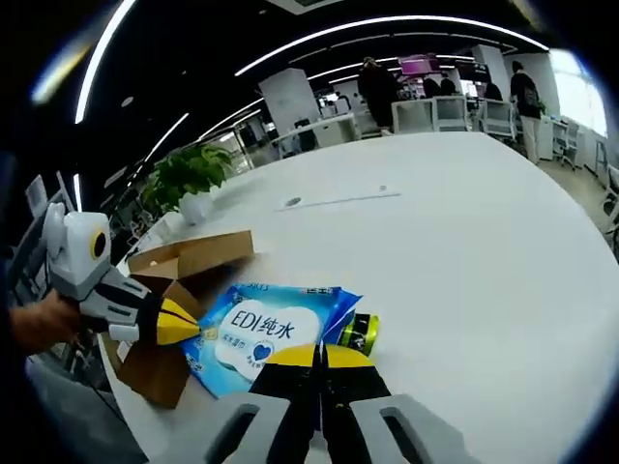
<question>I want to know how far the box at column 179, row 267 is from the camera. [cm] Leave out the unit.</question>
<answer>20.4</answer>
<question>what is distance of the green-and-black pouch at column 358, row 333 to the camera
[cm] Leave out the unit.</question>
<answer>18.0</answer>
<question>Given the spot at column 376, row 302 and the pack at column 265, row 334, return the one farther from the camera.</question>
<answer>spot at column 376, row 302</answer>
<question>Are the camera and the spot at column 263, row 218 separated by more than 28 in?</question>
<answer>nope</answer>
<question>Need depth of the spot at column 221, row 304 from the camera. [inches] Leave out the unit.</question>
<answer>7.8</answer>
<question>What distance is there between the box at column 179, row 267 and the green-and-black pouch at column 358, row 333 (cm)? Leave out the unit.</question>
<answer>21.4</answer>
